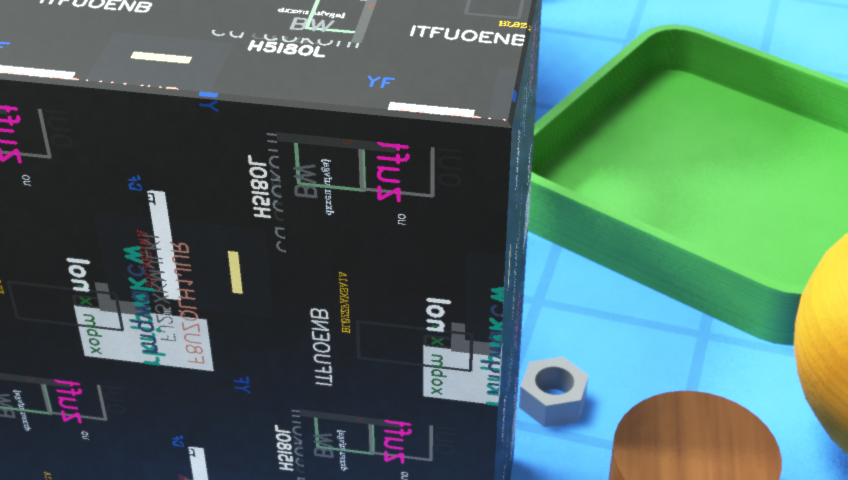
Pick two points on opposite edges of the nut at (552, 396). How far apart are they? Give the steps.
Real span ≈ 1.9 cm
Edge pixels: (549, 425), (557, 357)
Apparent span = √((557 − 549)² + (425 − 357)²) = 68 px
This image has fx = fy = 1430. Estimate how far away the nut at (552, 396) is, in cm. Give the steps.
Depth = focal length × real span / apparent span = 1430 × 1.9 / 68 = 40.0 cm
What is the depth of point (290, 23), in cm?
25.1
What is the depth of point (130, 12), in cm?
25.3
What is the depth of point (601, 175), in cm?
44.6
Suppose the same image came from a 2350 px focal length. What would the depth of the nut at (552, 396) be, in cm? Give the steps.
Depth = focal length × real span / apparent span = 2350 × 1.9 / 68 = 65.7 cm
